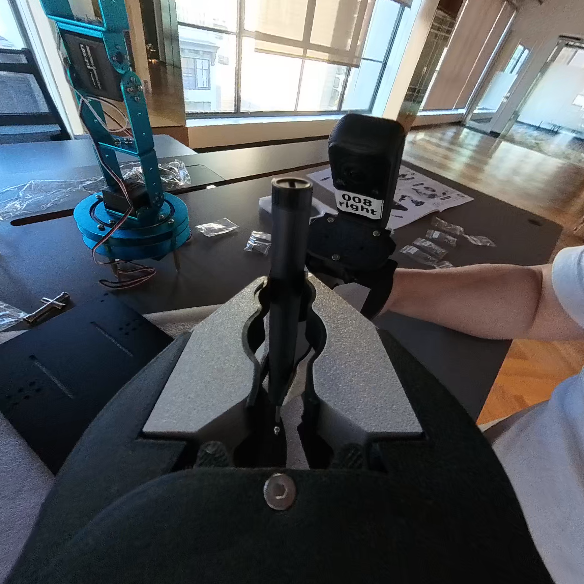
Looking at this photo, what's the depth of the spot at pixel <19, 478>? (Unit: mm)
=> 182 mm.
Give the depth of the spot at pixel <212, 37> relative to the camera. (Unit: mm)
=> That's 3268 mm.
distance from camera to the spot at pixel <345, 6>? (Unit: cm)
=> 420 cm, roughly.
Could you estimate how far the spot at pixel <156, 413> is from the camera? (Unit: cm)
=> Somewhere near 7 cm.
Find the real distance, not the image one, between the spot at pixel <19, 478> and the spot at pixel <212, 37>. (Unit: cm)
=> About 441 cm apart.
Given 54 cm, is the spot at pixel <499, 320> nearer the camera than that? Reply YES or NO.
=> YES
